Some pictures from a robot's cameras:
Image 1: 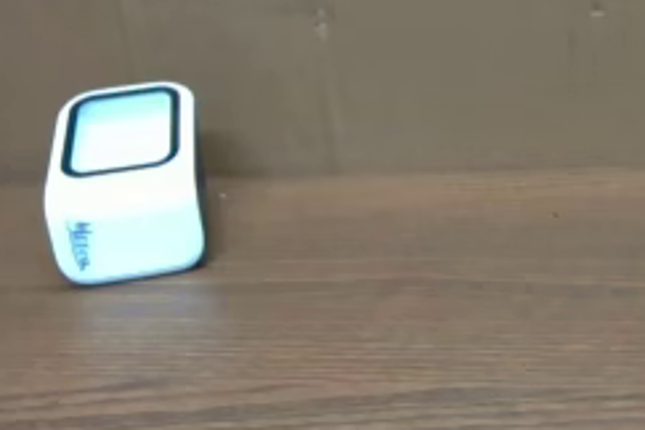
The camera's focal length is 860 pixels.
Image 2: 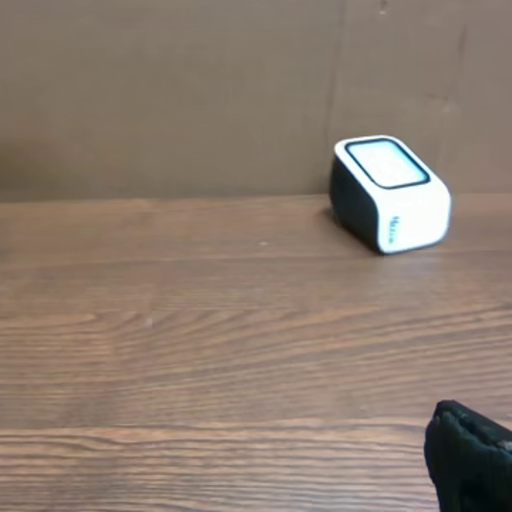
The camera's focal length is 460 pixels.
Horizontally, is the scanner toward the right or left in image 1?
left

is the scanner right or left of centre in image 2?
right

